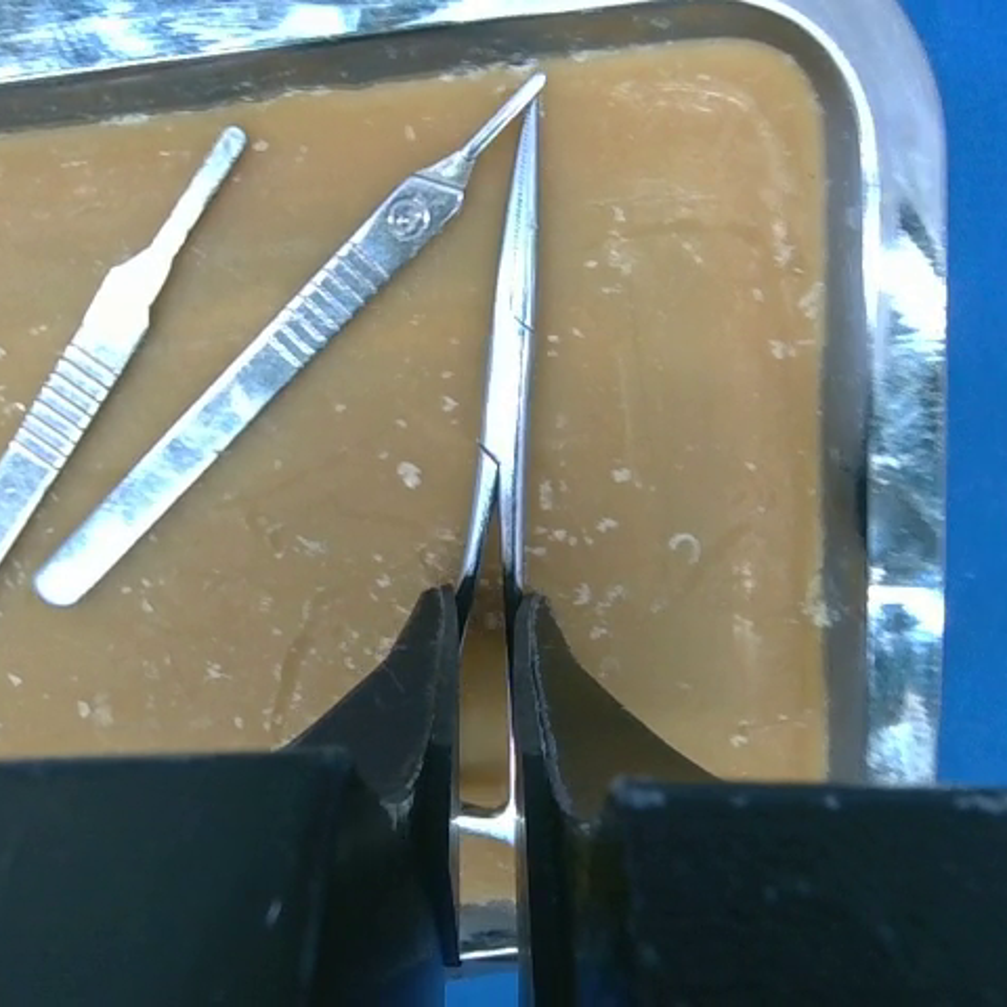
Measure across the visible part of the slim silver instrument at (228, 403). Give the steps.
Actual size ≈ 12.7 cm
Endpoints: (43, 594), (544, 80)
Size in the image = √((544 - 43)² + (594 - 80)²) = 718 px
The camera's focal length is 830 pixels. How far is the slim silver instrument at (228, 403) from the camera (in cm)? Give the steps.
Depth = focal length · actual size / size in the image = 830 · 12.7 / 718 = 14.7 cm
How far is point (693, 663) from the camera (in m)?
0.16
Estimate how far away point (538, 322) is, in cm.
14.0
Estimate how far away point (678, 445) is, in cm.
14.6
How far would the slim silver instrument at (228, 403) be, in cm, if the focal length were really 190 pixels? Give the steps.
Depth = focal length · actual size / size in the image = 190 · 12.7 / 718 = 3.4 cm
